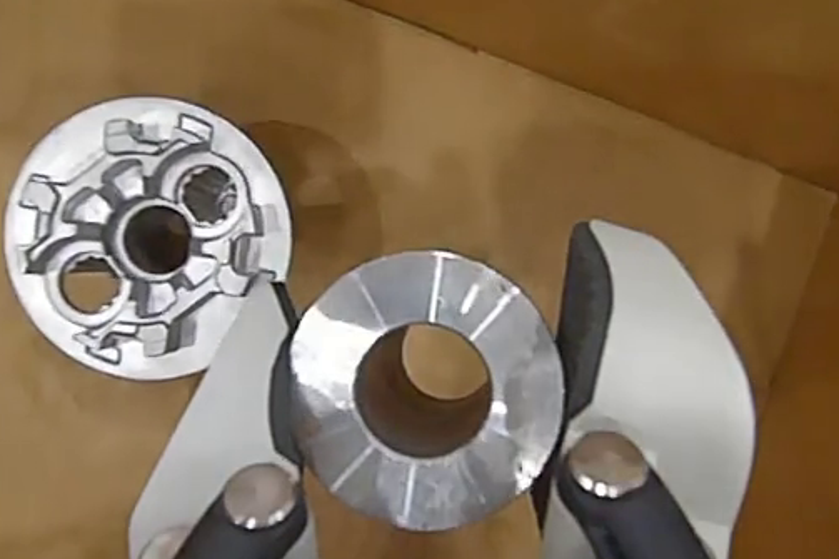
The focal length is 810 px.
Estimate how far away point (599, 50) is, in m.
0.196
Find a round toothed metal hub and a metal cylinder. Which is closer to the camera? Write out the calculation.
Round toothed metal hub: at (144, 214), depth ≈ 17.1 cm
Metal cylinder: at (419, 458), depth ≈ 10.2 cm
Depths: 10.2 < 17.1
Answer: metal cylinder
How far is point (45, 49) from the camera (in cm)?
21.5
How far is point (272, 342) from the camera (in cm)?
10.9
